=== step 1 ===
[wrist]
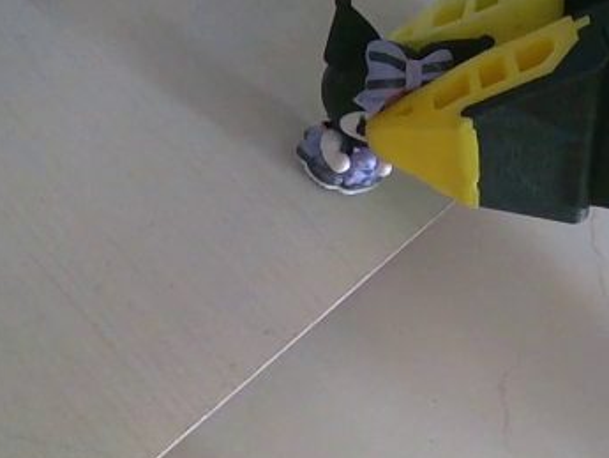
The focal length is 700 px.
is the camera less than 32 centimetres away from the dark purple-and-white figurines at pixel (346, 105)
Yes
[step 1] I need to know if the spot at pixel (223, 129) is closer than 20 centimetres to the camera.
No
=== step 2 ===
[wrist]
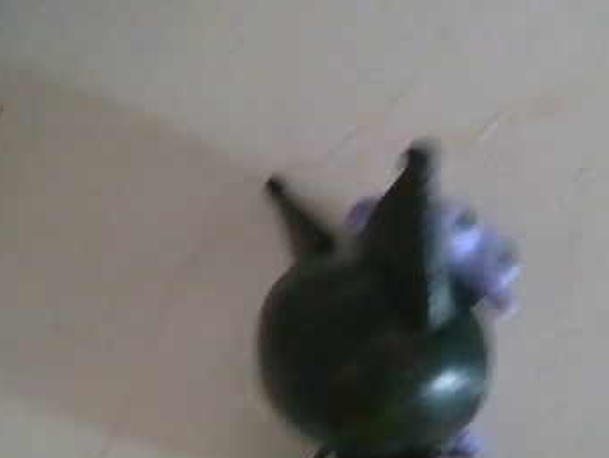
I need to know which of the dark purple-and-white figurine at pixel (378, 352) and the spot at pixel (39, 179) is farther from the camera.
The spot at pixel (39, 179)
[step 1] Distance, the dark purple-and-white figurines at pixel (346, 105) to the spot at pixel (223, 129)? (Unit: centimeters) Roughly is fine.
5 centimetres
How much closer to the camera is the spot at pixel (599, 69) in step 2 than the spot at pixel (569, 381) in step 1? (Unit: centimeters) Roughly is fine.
22 centimetres
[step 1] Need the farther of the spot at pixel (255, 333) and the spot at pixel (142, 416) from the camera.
The spot at pixel (255, 333)
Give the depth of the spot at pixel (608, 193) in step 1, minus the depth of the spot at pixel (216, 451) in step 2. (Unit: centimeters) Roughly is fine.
9 centimetres
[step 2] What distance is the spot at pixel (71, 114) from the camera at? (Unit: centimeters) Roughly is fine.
13 centimetres
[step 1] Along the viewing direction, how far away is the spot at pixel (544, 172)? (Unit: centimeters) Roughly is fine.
21 centimetres
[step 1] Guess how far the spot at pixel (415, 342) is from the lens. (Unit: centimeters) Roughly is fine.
32 centimetres
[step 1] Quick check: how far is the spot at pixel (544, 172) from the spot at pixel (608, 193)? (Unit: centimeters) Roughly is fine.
2 centimetres
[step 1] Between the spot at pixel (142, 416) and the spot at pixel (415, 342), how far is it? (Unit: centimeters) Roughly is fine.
17 centimetres
